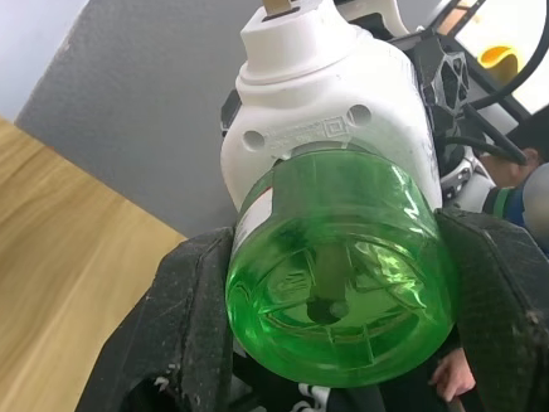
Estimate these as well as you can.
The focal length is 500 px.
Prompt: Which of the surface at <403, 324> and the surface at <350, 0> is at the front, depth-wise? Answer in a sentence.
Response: The surface at <403, 324> is closest.

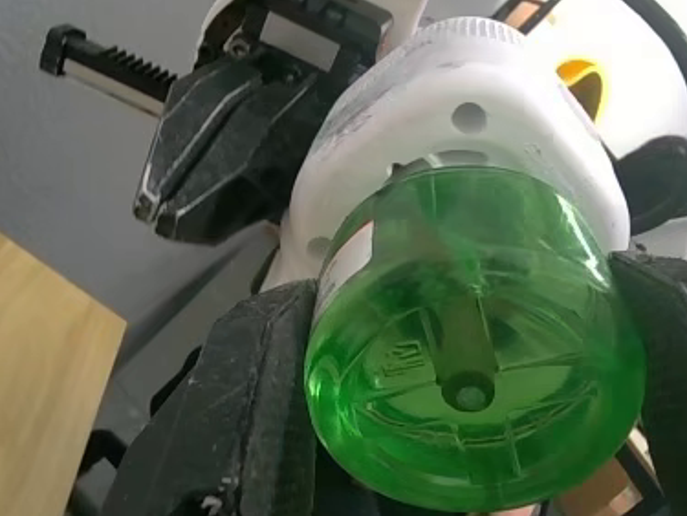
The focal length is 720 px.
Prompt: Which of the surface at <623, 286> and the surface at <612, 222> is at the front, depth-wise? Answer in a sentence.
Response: The surface at <623, 286> is closest.

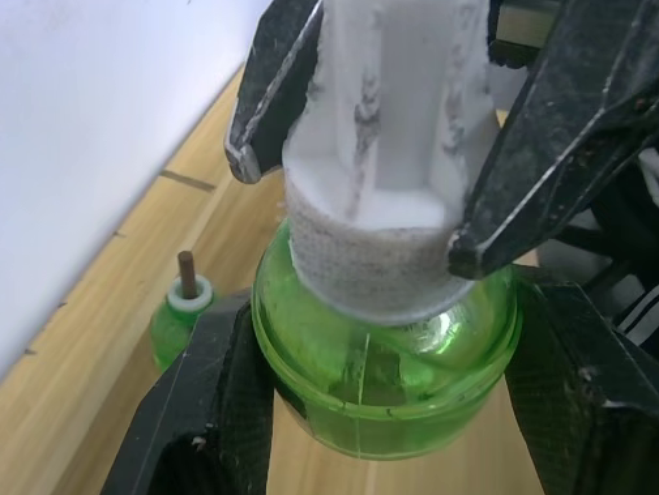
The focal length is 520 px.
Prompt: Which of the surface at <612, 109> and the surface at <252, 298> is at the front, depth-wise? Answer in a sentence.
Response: The surface at <612, 109> is closest.

